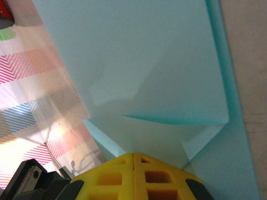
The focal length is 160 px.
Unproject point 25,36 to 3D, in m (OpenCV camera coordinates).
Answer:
(-0.123, -0.074, 0.188)

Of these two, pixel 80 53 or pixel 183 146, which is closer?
pixel 183 146

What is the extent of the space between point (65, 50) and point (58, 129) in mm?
187

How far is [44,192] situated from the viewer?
106 mm

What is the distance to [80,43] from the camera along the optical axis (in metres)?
0.09

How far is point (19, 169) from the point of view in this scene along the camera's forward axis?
129mm

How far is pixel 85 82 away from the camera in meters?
0.11

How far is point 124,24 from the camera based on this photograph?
2.41 inches

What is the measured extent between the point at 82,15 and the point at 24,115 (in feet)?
2.10

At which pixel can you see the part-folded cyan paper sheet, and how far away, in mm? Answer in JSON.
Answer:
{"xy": [137, 54], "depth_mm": 62}

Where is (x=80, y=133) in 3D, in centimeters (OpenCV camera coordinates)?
(-5.2, 3.4, 16.9)

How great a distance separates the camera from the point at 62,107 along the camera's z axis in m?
0.18

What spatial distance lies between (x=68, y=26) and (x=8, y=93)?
0.61 m

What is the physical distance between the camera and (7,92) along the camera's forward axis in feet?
1.83

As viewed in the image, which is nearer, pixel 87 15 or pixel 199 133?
pixel 199 133

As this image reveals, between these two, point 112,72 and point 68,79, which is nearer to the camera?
point 112,72

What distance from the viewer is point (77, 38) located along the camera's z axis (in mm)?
92

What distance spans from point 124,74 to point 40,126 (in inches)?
19.33
